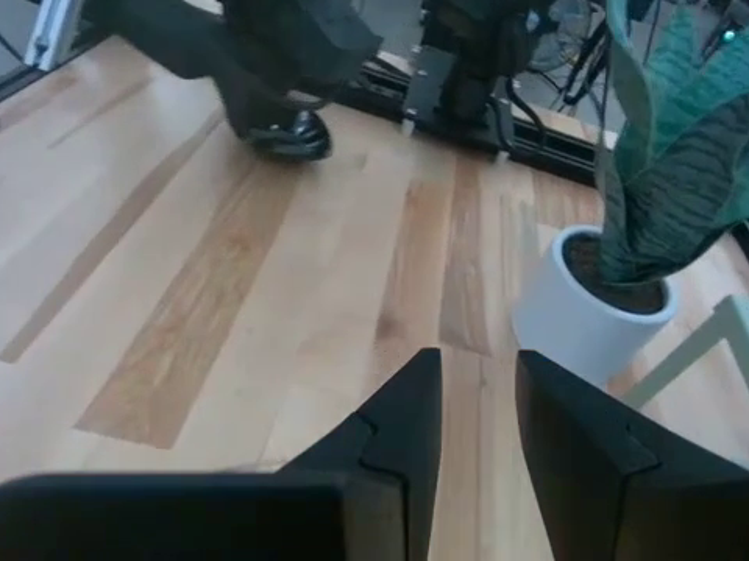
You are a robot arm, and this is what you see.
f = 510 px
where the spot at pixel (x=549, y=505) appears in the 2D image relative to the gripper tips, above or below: below
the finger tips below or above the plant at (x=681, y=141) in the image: below
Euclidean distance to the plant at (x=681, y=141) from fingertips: 178 mm
